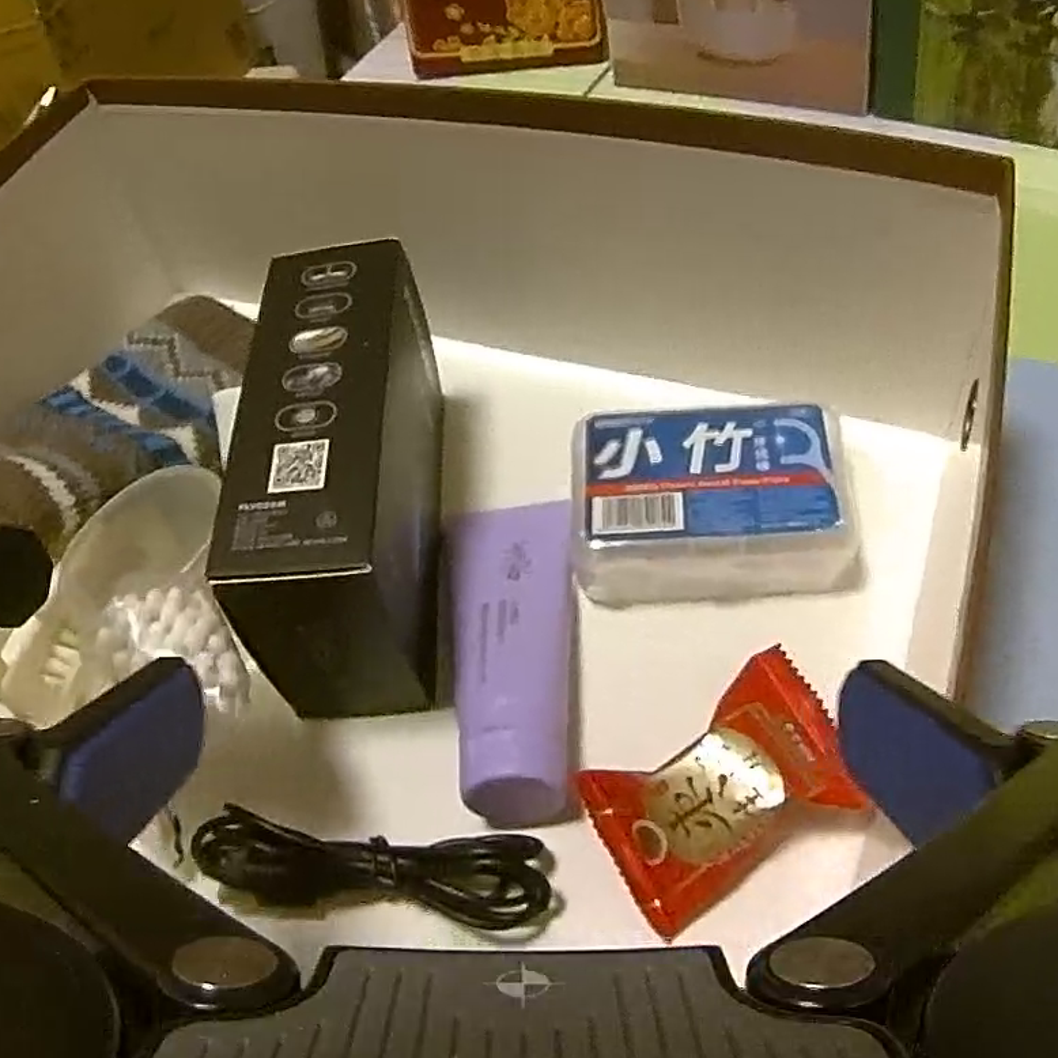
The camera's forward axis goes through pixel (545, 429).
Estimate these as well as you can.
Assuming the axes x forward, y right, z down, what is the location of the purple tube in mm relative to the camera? (291, -5, 56)
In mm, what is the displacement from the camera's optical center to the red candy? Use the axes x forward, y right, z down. (239, 40, 103)
